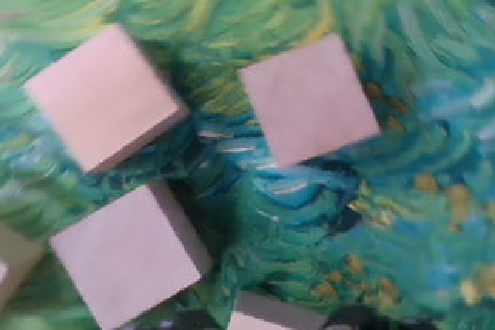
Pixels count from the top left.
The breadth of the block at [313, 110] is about 57 millimetres.
